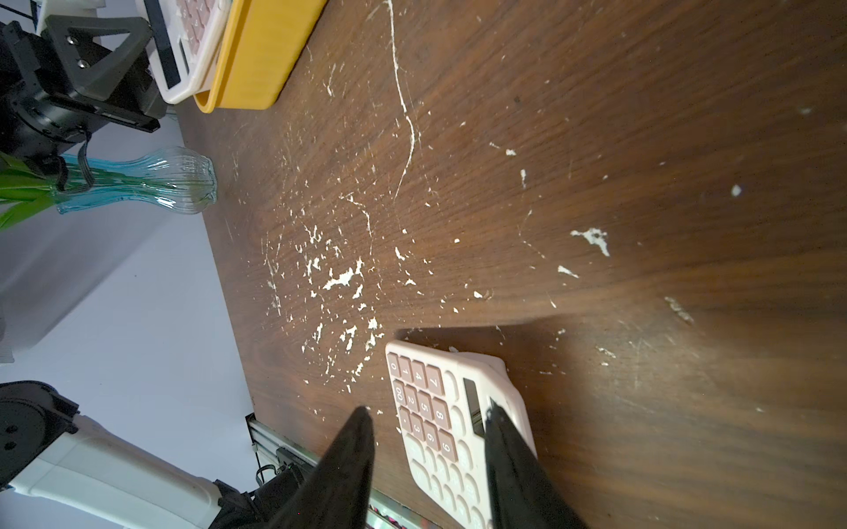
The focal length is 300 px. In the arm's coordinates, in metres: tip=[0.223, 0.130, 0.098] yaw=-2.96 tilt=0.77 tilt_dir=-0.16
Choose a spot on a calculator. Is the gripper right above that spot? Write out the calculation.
Calculator: at (445, 386)
Going straight down, the gripper lands at: (542, 327)
Offset right in the image ≈ -0.049 m
Offset up in the image ≈ -0.047 m
Image right, in the arm's axes = (cos(yaw), sin(yaw)) = (cos(-2.96), sin(-2.96)) = (-0.984, -0.181)
Image up, in the arm's axes = (-sin(yaw), cos(yaw)) = (0.181, -0.984)
Move = offset right * image right + offset up * image up = -0.049 * (-0.984, -0.181) + (-0.047) * (0.181, -0.984) = (0.040, 0.055) m
Target = tip + move = (0.223, 0.130) + (0.040, 0.055) = (0.263, 0.185) m
Length of the move = sqrt(0.040^2 + 0.055^2) = 0.068 m
Lined up (within 0.02 m)? 0.068 >= 0.02, so no
